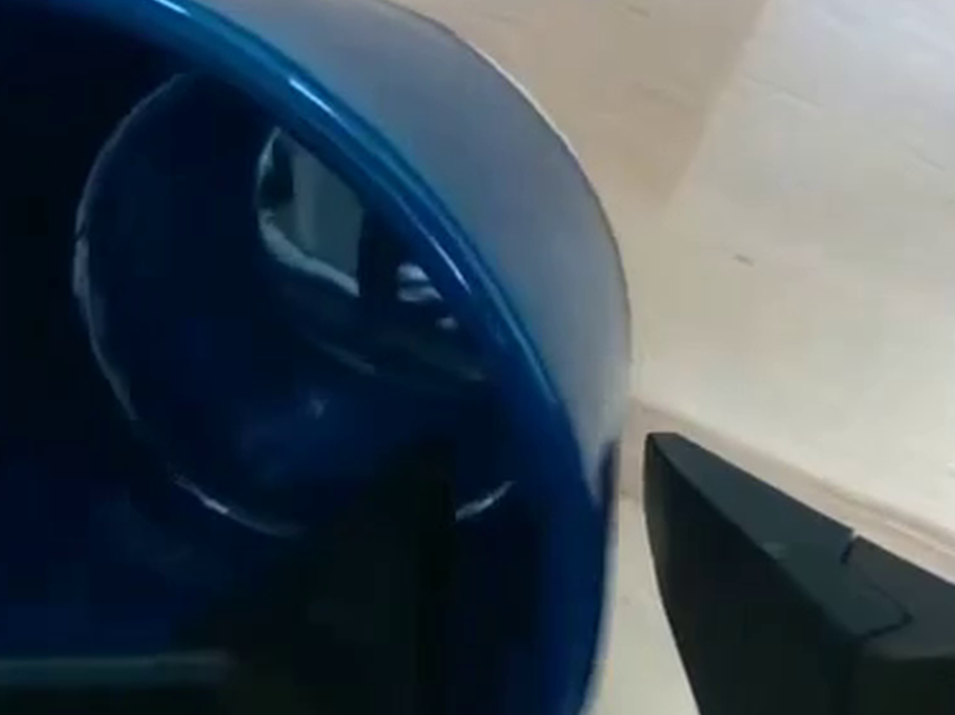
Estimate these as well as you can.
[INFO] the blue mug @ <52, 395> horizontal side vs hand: left
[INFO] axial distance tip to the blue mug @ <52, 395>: 3.2 centimeters
